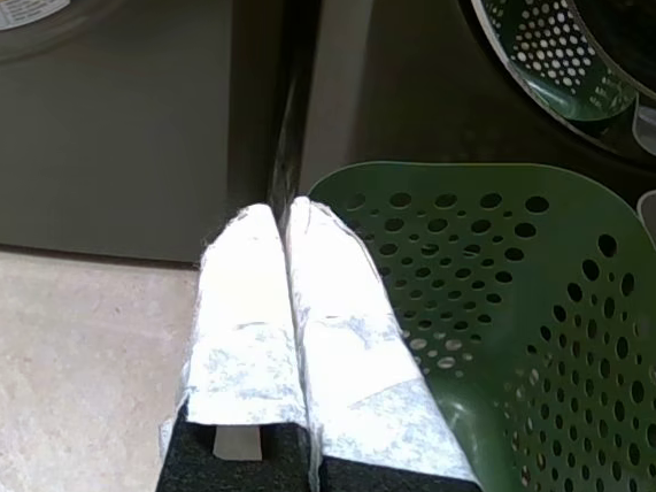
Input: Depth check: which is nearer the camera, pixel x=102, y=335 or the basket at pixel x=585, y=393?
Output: the basket at pixel x=585, y=393
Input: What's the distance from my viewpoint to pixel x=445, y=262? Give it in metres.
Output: 0.723 m
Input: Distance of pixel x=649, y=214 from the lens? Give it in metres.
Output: 0.663 m
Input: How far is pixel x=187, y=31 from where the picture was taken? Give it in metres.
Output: 0.663 m
